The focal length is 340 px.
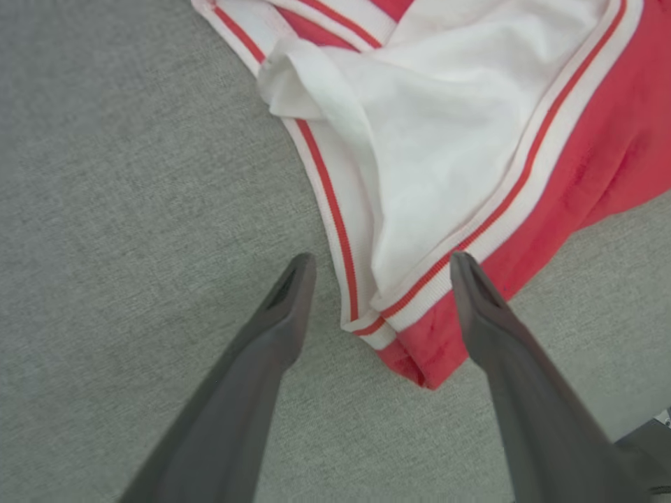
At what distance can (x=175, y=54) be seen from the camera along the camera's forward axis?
0.13 meters

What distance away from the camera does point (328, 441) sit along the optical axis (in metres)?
0.16

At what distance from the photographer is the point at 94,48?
0.13m

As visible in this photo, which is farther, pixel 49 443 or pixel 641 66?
pixel 49 443

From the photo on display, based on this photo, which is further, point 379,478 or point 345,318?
point 379,478

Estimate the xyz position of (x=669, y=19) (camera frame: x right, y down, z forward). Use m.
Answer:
(0.146, -0.102, 0.125)

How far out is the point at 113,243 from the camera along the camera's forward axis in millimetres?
142

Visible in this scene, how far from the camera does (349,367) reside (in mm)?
154

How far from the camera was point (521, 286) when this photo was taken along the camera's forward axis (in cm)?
14.6

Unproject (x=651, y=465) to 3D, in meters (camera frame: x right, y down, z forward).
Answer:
(0.325, 0.224, 0.314)

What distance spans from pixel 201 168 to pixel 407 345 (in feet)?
0.36

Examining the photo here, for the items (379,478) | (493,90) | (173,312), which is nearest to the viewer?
(493,90)

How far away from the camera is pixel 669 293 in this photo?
0.510ft

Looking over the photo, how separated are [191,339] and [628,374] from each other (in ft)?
0.72

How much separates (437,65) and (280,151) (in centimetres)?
6.8

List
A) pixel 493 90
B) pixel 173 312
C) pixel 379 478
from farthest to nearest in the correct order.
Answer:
pixel 379 478 > pixel 173 312 > pixel 493 90

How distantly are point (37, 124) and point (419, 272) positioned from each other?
0.519 feet

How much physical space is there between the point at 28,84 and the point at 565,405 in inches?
7.76

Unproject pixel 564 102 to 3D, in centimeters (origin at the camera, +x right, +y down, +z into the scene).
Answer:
(9.3, -6.1, 12.6)

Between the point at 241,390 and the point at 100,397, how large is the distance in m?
0.12

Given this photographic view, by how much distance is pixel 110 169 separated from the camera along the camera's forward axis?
13.7 cm

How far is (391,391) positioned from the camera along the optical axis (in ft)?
0.52

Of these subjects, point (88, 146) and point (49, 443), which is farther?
point (49, 443)
